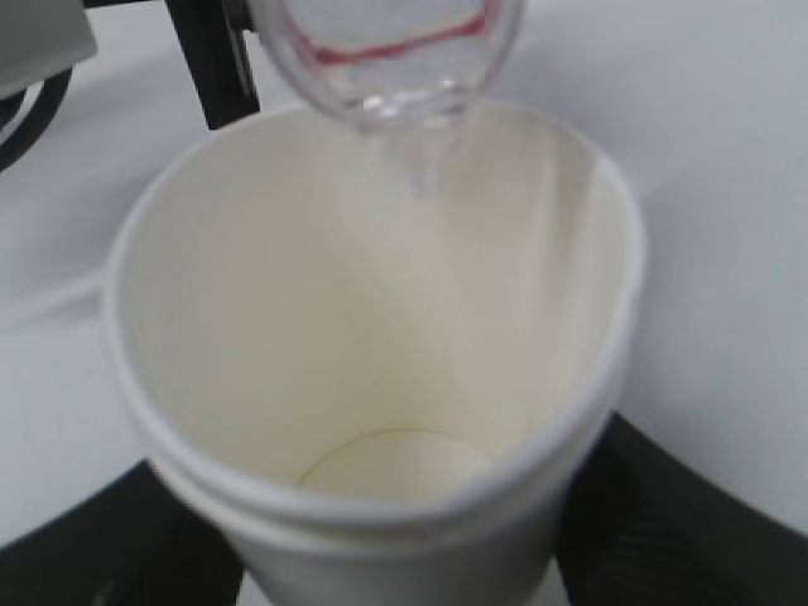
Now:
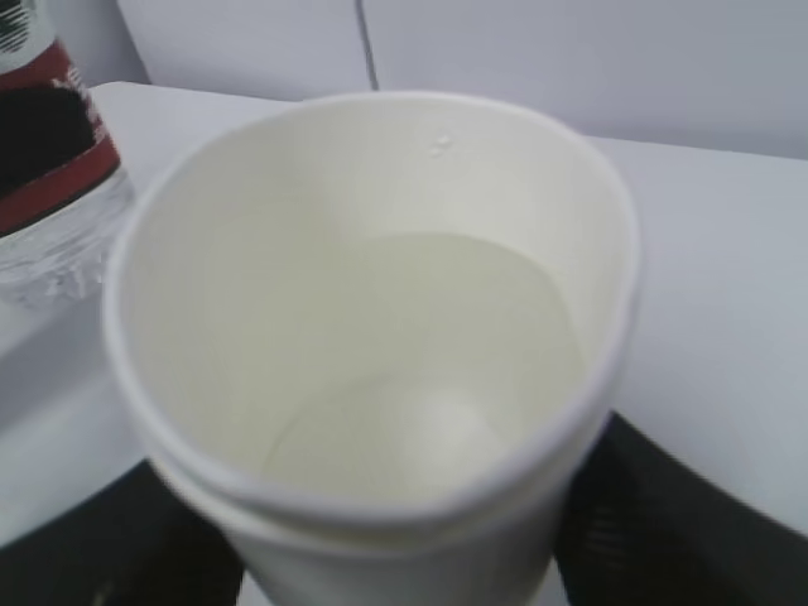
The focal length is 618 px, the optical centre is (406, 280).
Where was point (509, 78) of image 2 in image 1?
out of view
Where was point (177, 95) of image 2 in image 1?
out of view
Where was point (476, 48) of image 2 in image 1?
out of view
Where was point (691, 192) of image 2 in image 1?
out of view
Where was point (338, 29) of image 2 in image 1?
out of view
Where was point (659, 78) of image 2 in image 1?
out of view
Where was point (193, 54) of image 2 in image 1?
out of view
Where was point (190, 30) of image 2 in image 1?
out of view
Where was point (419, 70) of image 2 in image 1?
out of view
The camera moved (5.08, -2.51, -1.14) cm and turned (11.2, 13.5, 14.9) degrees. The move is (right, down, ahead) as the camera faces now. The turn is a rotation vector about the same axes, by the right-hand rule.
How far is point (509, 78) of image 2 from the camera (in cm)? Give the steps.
Match in image 1: out of view, so can't triangulate
Estimated depth: about 36.9 cm
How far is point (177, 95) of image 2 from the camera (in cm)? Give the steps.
Match in image 1: out of view, so can't triangulate
Estimated depth: about 58.3 cm
